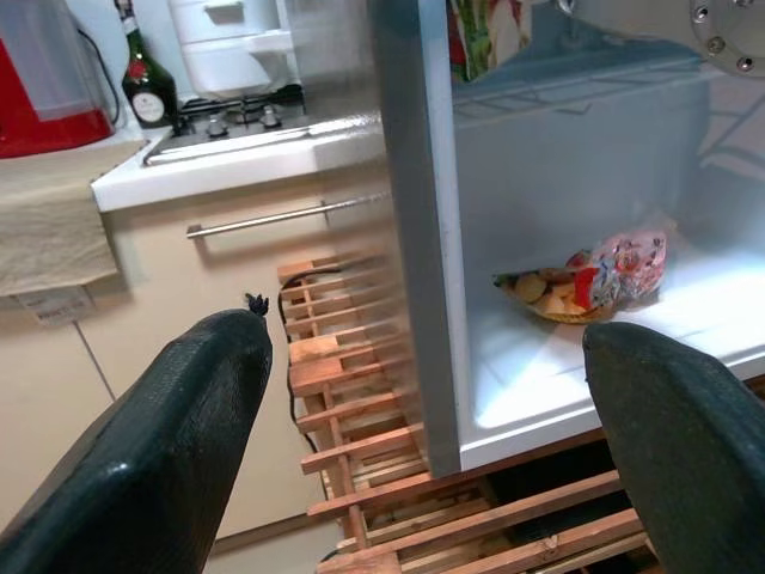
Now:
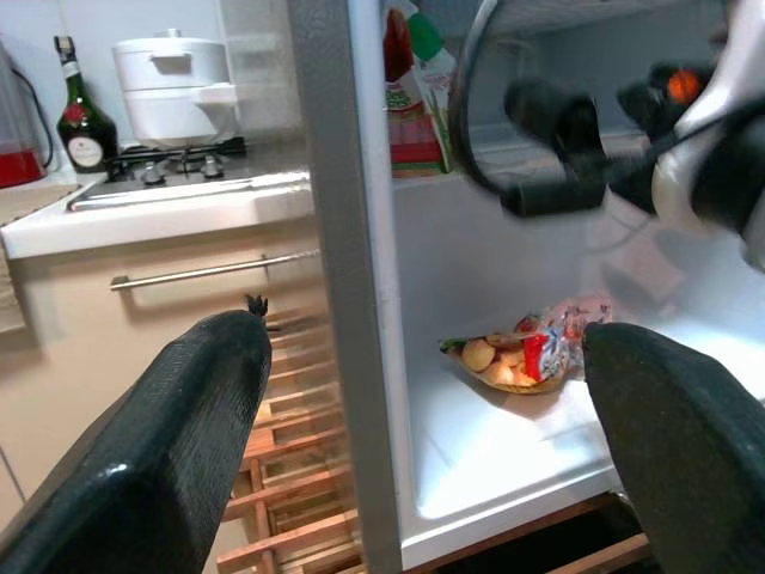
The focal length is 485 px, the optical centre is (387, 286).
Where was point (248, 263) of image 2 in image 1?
[308, 210]
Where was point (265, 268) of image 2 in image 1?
[325, 214]
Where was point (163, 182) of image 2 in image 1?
[226, 134]
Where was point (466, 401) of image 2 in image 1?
[519, 329]
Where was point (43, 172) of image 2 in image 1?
[112, 129]
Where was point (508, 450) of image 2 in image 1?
[558, 372]
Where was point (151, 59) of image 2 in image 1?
[205, 9]
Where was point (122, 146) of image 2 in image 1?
[182, 100]
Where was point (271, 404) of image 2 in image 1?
[337, 337]
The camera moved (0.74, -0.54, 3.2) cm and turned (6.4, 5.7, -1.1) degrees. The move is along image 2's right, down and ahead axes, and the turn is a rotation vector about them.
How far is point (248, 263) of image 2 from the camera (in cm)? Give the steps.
Match in image 1: (308, 210)
Lens distortion: small
Corrected for the turn = (308, 210) rotated by (-6.4, -5.7, 1.1) degrees = (260, 262)
Disparity in x = 260 − 248 = 12 px
Pixels from centre = 260 − 387 = -127 px
Depth = (focal length × move right − pixels from centre × move ahead) / disparity = (485 × 0.74 − (-127) × 3.2) / 12 = (358.9 − (-406.4)) / 12 = 765.3 / 12 = 63.8 cm
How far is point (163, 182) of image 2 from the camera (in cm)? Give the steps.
Match in image 1: (226, 134)
Lens distortion: small
Corrected for the turn = (226, 134) rotated by (-6.4, -5.7, 1.1) degrees = (179, 184)
Disparity in x = 179 − 163 = 16 px
Pixels from centre = 179 − 387 = -208 px
Depth = (focal length × move right − pixels from centre × move ahead) / disparity = (485 × 0.74 − (-208) × 3.2) / 16 = (358.9 − (-665.6)) / 16 = 1024.5 / 16 = 64.0 cm
